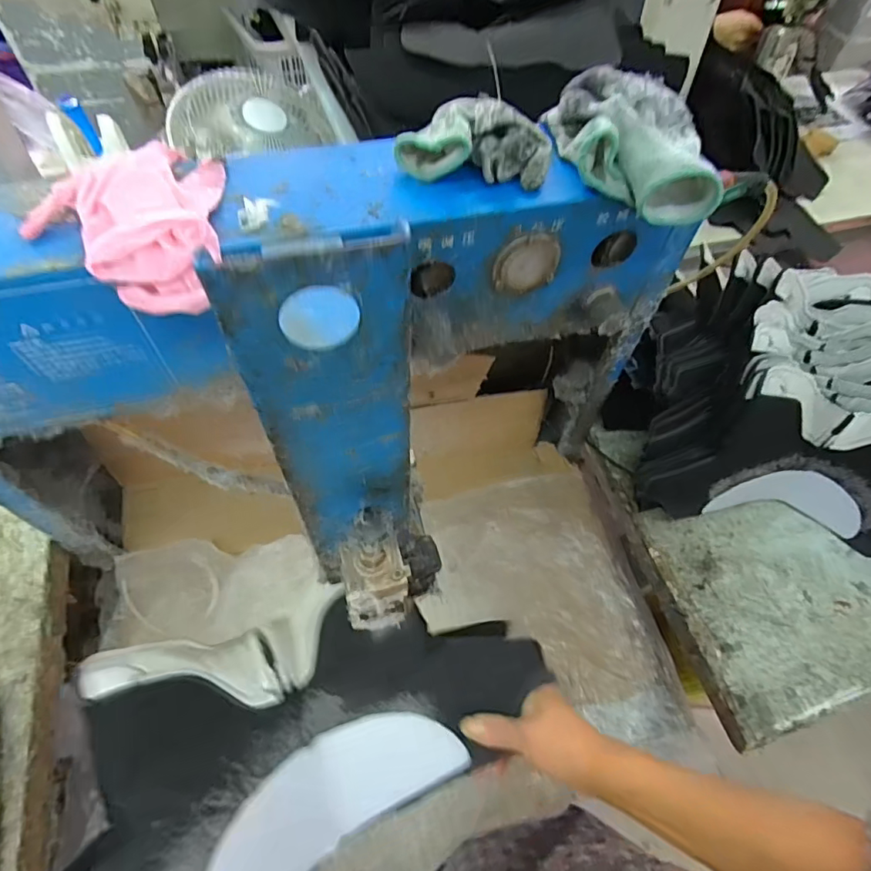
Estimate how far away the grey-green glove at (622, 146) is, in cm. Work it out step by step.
Edges: (565, 86), (717, 208)
Actual size ≈ 15.4 cm
Size in the image = √((717 − 565)² + (208 − 86)²) = 195 px
Focal length ≈ 510 px
Depth = focal length × actual size ÷ size in the image = 510 × 15.4 ÷ 195 = 40.3 cm
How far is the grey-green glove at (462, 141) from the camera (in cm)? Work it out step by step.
Edges: (395, 140), (552, 153)
Actual size ≈ 11.8 cm
Size in the image = √((552 − 395)² + (153 − 140)²) = 158 px
Depth = focal length × actual size ÷ size in the image = 510 × 11.8 ÷ 158 = 38.1 cm
